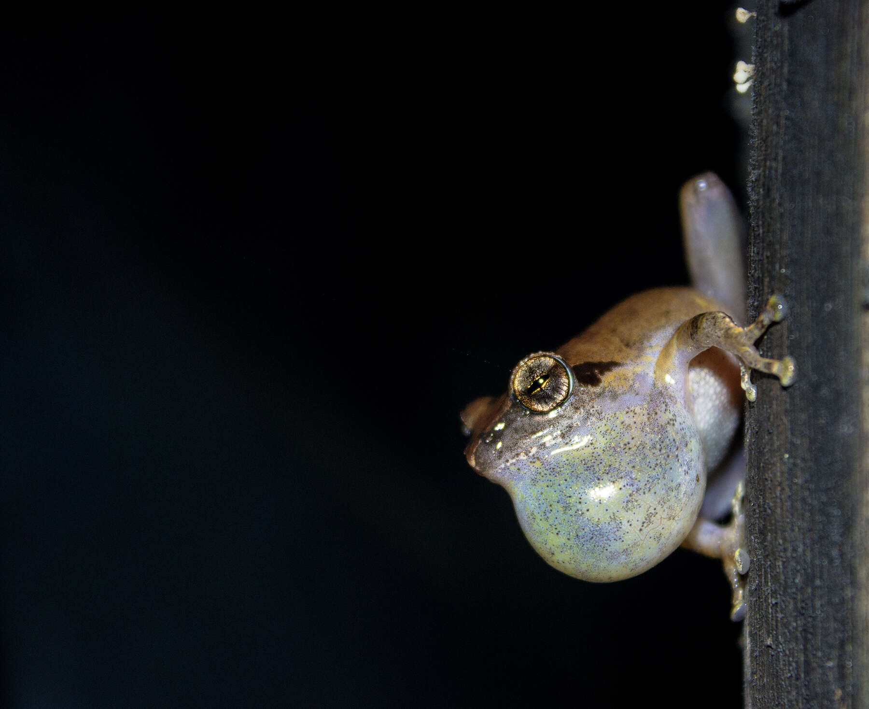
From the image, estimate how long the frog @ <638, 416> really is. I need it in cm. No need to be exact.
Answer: 3
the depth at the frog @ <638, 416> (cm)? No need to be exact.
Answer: 7
